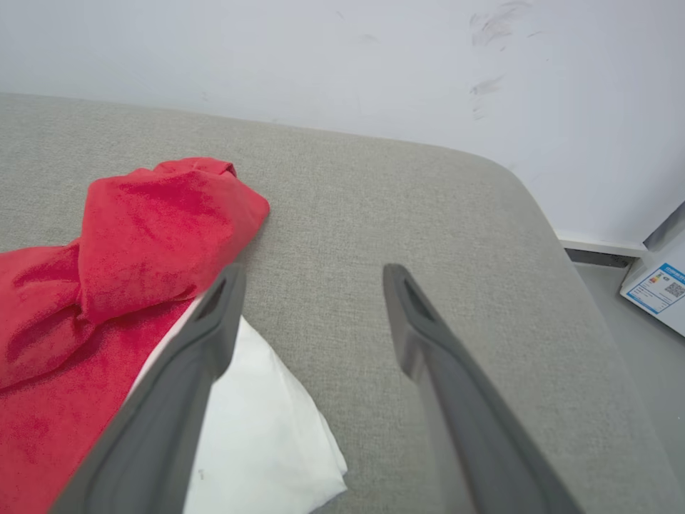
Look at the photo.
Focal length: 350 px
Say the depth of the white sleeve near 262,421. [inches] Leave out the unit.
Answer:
7.5
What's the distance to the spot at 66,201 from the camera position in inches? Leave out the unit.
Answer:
10.8
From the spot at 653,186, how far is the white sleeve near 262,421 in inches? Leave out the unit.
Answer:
35.1
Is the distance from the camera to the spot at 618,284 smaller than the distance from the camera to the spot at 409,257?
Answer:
no
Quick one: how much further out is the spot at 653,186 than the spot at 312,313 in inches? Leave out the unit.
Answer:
18.9
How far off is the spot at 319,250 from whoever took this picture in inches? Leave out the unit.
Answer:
11.4
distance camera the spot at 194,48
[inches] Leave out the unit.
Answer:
21.4
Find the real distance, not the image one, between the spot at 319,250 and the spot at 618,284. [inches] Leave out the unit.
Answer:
32.7
